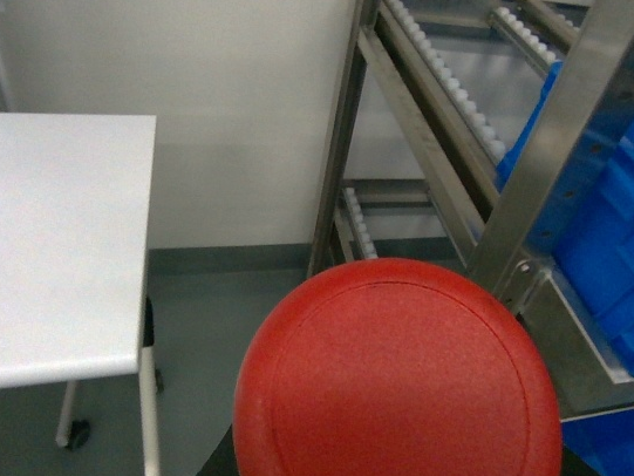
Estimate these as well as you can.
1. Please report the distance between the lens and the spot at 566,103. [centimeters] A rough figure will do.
About 41 centimeters
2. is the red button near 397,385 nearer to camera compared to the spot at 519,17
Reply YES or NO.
YES
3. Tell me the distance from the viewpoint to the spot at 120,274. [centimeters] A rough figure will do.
About 52 centimeters
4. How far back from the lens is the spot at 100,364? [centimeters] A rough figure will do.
About 44 centimeters
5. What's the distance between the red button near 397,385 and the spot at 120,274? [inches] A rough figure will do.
About 20 inches
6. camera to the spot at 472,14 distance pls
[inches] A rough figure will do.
About 45 inches
